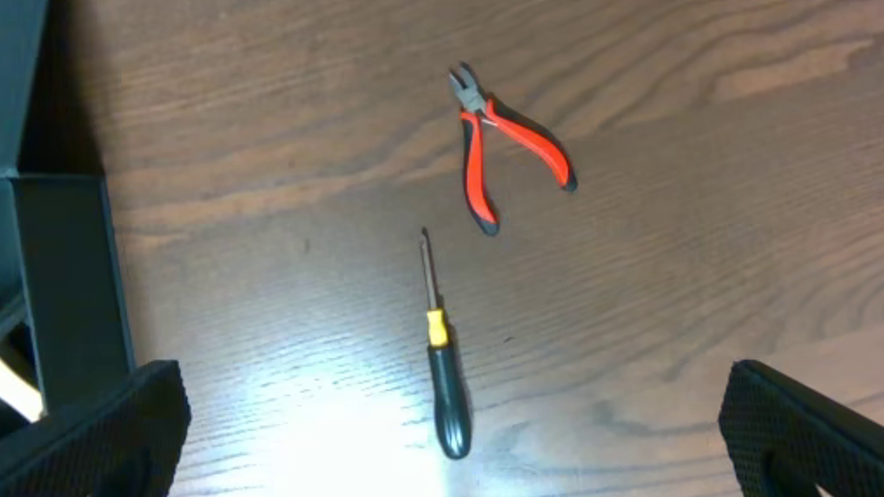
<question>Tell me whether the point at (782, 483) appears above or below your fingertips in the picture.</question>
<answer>Below.</answer>
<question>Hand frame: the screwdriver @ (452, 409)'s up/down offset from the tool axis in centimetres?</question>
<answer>20.6 centimetres down.</answer>
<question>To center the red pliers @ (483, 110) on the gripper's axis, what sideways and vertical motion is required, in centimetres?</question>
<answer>2.0 centimetres right, then 2.7 centimetres down.</answer>
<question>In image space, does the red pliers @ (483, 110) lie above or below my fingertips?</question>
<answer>Above.</answer>
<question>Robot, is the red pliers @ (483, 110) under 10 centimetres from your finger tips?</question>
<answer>Nope.</answer>
